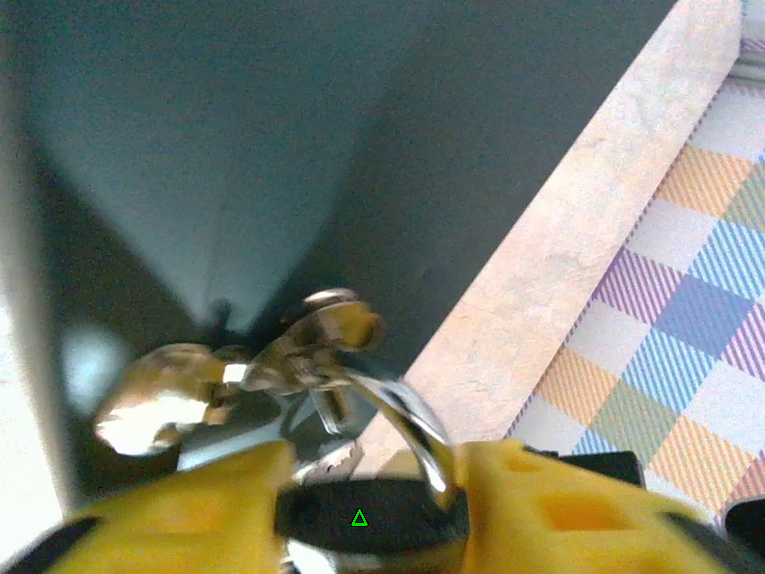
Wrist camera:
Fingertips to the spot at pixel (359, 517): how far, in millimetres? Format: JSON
{"answer_mm": 14}
